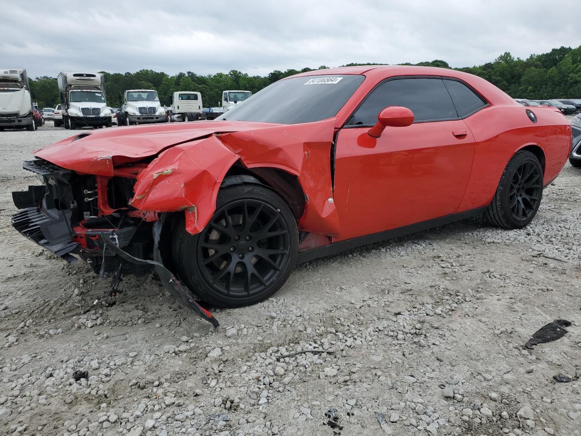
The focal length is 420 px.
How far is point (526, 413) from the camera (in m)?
1.797
